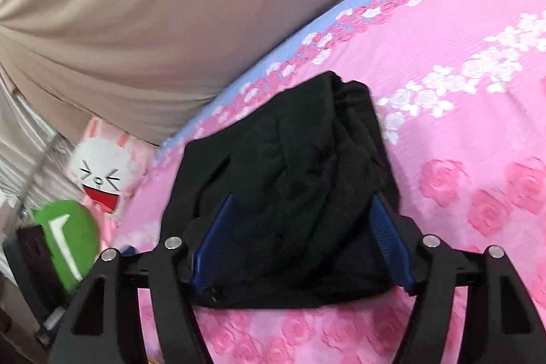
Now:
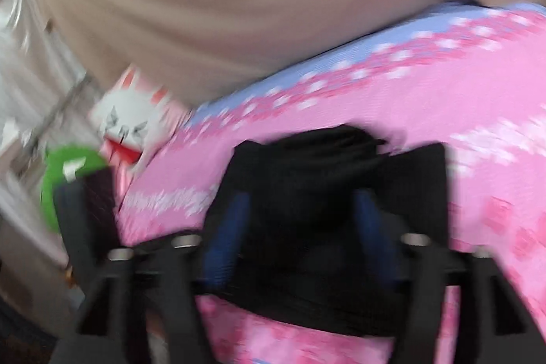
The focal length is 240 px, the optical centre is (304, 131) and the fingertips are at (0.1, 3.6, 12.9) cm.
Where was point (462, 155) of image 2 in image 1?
[391, 120]
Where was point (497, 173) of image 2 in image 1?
[437, 129]
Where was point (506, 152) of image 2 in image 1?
[445, 101]
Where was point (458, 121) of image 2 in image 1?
[386, 85]
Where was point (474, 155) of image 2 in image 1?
[406, 116]
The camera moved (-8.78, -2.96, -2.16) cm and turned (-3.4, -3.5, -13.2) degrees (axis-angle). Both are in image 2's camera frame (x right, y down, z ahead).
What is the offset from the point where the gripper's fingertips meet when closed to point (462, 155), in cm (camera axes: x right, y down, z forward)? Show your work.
Same point in image 1: (391, 120)
Lens distortion: too large to triangulate
Depth by eye ≈ 23.0 cm
Right of the camera ≈ 18.0 cm
Down from the camera ≈ 2.7 cm
From the fingertips = (right, down, depth) − fingertips = (18.0, 2.7, 23.0) − (0.1, 3.6, 12.9) = (17.9, -0.9, 10.1) cm
Is that point where the fingertips would close? no
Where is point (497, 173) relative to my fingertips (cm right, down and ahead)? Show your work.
Same point in image 1: (437, 129)
Lens distortion: too large to triangulate
Depth by eye ≈ 18.9 cm
Right of the camera ≈ 20.4 cm
Down from the camera ≈ 4.4 cm
From the fingertips = (right, down, depth) − fingertips = (20.4, 4.4, 18.9) − (0.1, 3.6, 12.9) = (20.3, 0.8, 6.0) cm
Is that point where the fingertips would close? no
